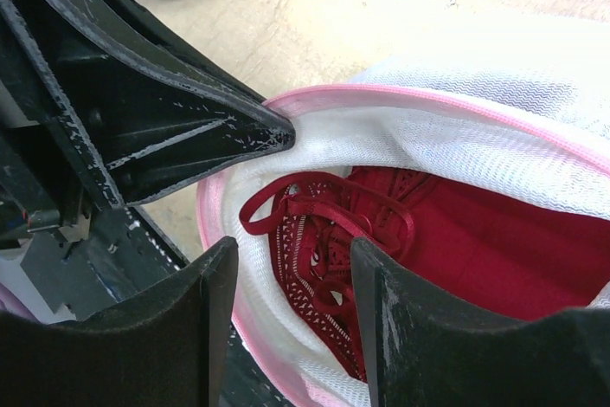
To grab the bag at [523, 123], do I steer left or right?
right
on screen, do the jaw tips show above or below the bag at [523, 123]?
below
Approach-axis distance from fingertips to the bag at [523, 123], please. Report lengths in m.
0.012
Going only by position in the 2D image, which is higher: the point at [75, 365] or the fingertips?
the fingertips
